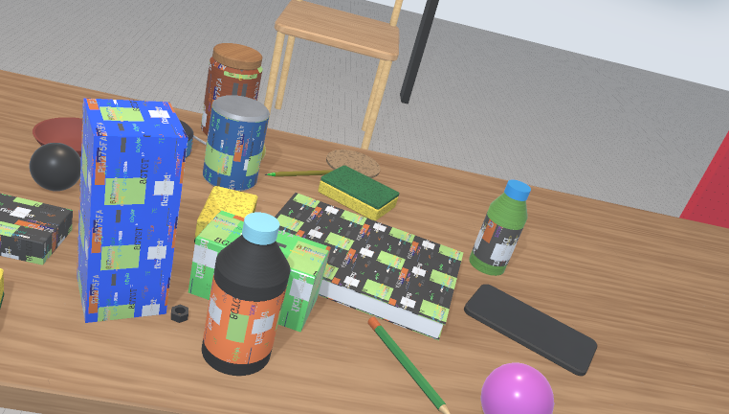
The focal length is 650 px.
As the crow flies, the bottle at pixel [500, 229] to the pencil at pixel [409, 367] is 25 cm.
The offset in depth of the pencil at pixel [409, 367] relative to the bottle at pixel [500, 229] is -17 cm.
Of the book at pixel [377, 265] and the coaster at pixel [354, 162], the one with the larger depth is the coaster.
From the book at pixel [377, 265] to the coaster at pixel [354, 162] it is 30 cm.
